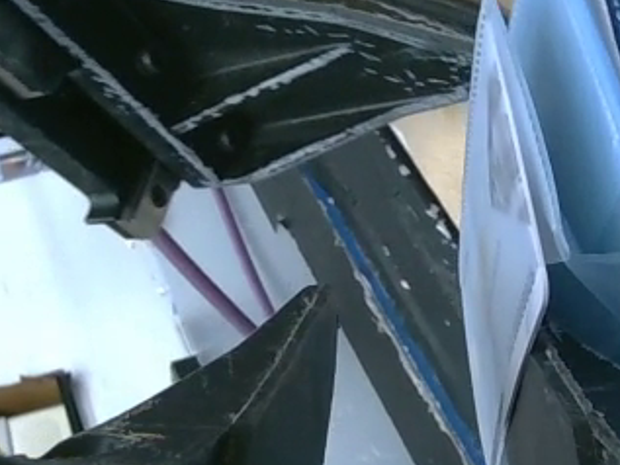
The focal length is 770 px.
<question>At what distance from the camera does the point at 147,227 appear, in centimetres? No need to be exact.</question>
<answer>Roughly 20 centimetres from the viewpoint.</answer>
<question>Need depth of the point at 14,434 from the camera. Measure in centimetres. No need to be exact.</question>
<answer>Somewhere near 236 centimetres.</answer>
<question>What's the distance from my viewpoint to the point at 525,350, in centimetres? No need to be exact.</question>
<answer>It's about 11 centimetres away.</answer>
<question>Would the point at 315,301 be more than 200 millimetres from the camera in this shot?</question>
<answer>no</answer>
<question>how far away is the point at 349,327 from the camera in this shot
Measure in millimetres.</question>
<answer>That's 320 millimetres.</answer>
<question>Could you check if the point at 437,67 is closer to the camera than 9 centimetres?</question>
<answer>no</answer>
